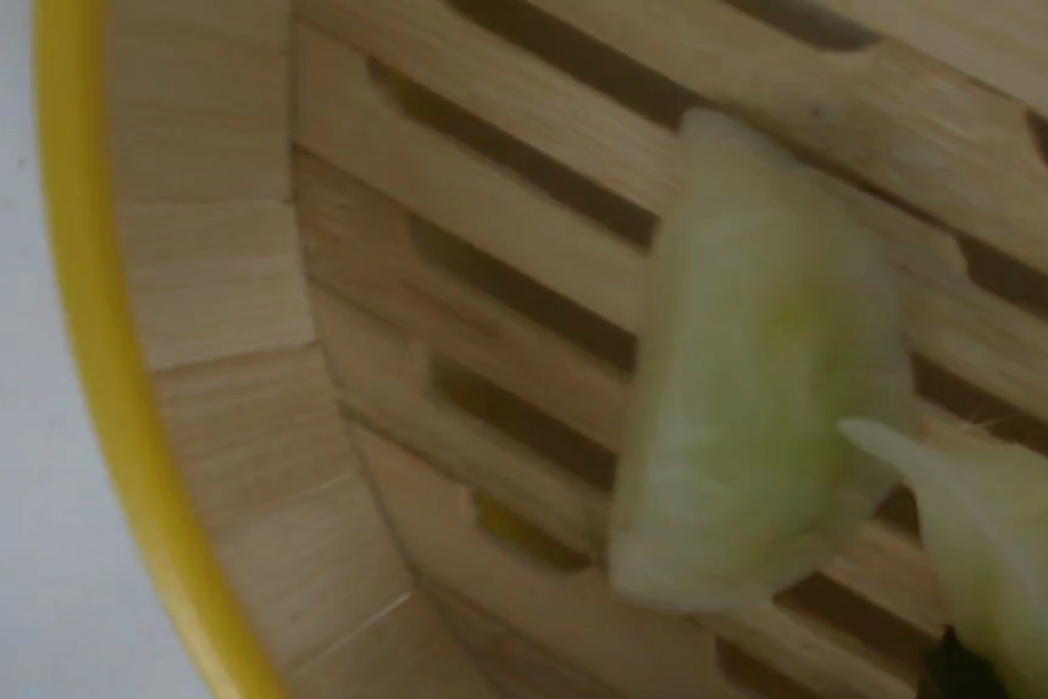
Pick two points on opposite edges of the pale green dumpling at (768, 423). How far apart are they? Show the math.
Real size ≈ 5.6 cm
Opposite edges: (741, 606), (808, 168)
Apparent size = √((808 − 741)² + (606 − 168)²) = 443 px
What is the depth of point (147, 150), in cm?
13.9
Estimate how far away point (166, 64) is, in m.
0.14
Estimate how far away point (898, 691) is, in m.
0.14
